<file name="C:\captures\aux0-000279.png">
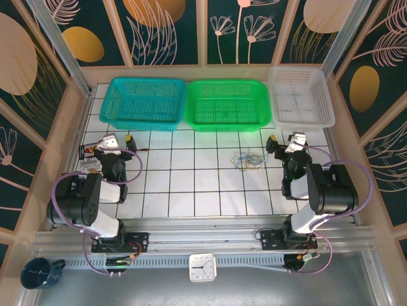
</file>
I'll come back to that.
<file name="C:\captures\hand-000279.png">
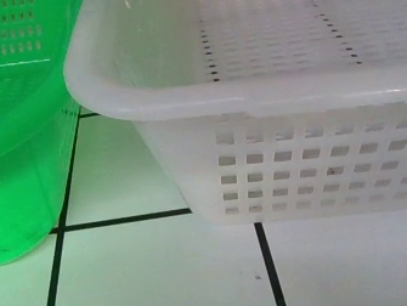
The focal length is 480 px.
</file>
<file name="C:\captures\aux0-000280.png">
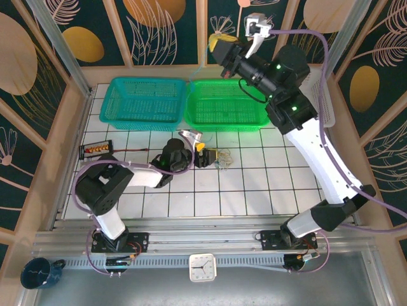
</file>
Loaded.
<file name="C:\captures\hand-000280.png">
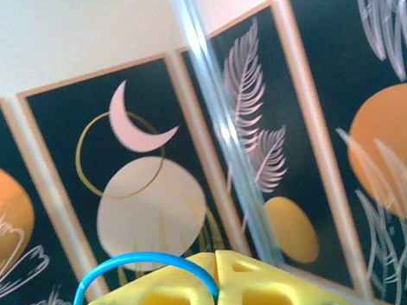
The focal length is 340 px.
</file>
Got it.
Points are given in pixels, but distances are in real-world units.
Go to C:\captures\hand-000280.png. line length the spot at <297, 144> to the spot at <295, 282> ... 25.6 inches
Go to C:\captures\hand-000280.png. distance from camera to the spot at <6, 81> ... 24.6 inches
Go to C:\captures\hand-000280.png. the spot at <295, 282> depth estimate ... 2.9 inches
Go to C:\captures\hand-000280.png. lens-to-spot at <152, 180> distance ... 30.4 inches
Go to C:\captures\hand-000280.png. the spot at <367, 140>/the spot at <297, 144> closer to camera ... the spot at <367, 140>
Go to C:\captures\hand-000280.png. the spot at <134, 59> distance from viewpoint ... 29.4 inches
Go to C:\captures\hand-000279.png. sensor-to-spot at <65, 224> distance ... 9.9 inches
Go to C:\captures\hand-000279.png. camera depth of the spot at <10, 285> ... 8.9 inches
